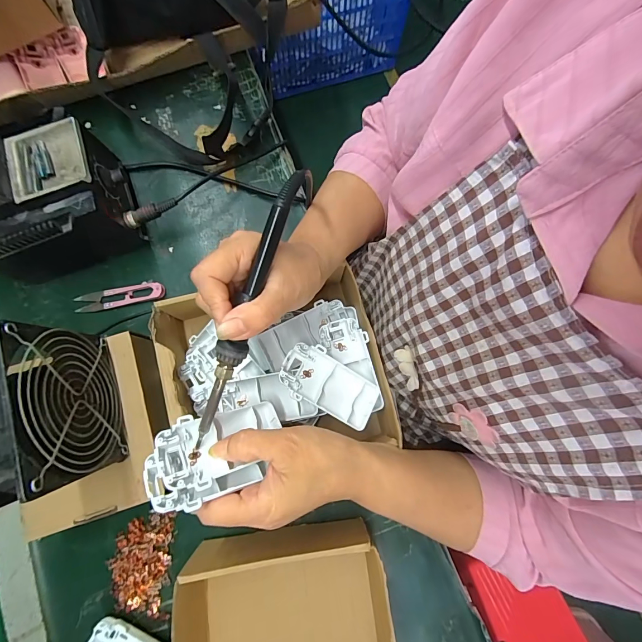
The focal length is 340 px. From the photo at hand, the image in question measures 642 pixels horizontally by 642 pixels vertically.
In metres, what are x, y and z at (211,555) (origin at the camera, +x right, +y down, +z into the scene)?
(-0.097, 0.209, 0.307)

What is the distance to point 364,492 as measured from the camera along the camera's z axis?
26.6 cm

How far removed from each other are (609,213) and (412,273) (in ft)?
0.44

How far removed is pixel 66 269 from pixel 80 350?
165 millimetres

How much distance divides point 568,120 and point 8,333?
0.36 metres

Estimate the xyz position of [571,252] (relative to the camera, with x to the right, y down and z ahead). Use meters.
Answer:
(0.136, -0.037, 0.187)

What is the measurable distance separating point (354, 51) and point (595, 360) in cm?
142.8

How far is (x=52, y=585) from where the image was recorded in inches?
13.71

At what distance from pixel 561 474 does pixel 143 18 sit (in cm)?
63.6

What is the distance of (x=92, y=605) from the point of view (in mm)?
346

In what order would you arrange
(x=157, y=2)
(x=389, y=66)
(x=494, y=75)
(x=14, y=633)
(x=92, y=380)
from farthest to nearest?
1. (x=389, y=66)
2. (x=157, y=2)
3. (x=14, y=633)
4. (x=92, y=380)
5. (x=494, y=75)

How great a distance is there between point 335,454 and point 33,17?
0.59m

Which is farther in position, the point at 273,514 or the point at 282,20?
the point at 282,20

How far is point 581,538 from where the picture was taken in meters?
0.24

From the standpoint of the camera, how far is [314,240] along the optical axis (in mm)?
306

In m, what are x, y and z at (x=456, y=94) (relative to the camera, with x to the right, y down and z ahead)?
(0.085, -0.142, 0.217)

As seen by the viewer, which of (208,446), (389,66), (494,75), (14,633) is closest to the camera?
(494,75)

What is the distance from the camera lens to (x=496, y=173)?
0.727 ft

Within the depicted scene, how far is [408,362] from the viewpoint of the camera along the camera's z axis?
0.958 feet

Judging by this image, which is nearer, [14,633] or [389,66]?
[14,633]

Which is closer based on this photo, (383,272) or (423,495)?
(423,495)

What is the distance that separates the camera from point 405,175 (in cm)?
26.1

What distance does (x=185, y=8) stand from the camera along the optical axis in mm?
428
